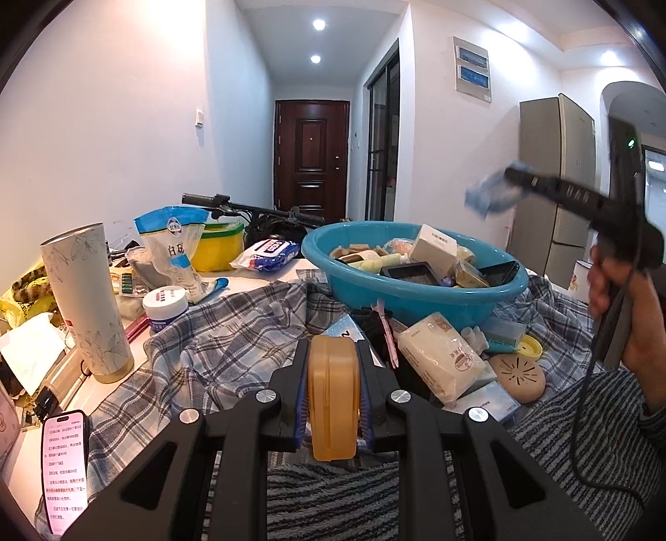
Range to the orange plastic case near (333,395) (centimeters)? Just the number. 9
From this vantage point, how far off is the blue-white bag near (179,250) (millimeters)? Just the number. 334
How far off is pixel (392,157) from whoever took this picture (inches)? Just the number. 85
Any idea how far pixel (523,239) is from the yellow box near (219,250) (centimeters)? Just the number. 199
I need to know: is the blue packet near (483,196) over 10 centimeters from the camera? Yep
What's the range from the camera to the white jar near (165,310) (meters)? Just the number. 0.28
